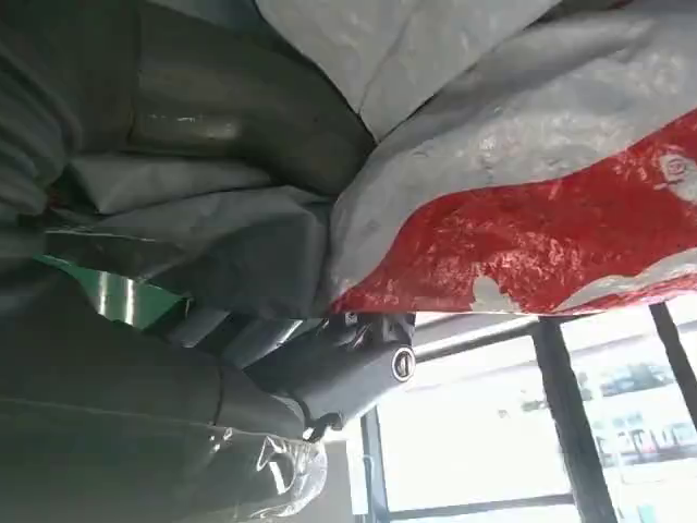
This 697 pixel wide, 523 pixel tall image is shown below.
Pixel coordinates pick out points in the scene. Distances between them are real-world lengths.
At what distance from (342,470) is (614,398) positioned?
1.52m

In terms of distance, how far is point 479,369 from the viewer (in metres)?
2.62

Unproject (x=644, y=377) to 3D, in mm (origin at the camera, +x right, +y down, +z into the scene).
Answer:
(1377, 541, 2103)

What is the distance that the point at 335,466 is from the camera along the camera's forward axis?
2733mm

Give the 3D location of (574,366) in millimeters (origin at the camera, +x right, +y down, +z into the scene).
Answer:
(1136, 528, 2295)

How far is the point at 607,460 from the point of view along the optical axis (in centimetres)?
207.1

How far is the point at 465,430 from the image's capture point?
2.54 meters

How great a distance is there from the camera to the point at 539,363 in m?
2.36

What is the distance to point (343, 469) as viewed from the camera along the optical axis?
271.0 centimetres

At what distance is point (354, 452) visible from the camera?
2807 millimetres

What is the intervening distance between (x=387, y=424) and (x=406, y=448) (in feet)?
0.63

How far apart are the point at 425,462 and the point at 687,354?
1430 millimetres

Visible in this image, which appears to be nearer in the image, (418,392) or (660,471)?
(660,471)

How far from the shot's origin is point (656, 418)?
2018mm

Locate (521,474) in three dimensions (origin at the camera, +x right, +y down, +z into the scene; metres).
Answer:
(0.866, 1.067, 2.296)

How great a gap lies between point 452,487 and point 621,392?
1.00 metres

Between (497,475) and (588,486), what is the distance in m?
0.46

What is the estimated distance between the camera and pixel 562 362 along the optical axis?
2.31m

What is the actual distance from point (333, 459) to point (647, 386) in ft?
5.62

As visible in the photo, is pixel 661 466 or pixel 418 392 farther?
pixel 418 392
